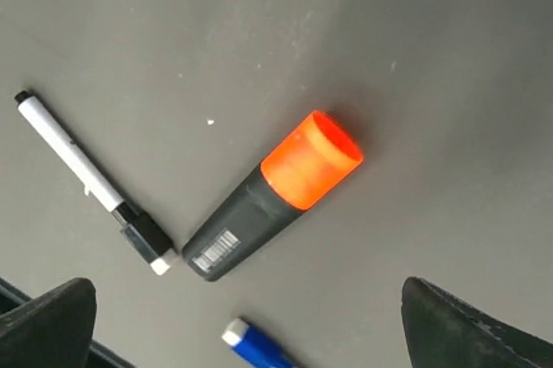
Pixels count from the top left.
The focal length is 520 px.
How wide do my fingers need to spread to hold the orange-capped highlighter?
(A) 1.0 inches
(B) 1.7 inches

(A)

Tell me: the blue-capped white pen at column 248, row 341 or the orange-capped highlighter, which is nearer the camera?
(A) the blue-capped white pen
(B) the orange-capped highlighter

(B)

